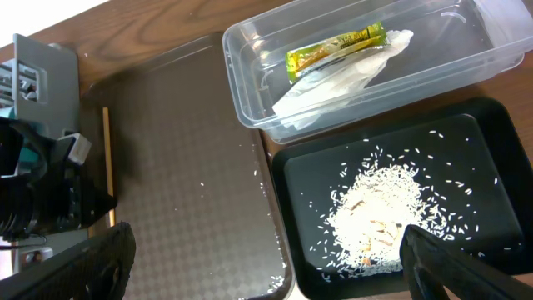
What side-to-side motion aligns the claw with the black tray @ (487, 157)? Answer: 26.6 cm to the right
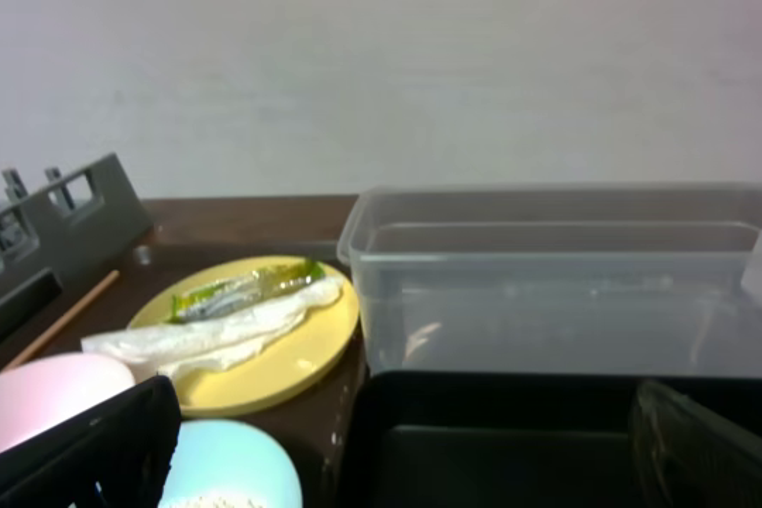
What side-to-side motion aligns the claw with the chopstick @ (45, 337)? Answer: 30.0 cm to the left
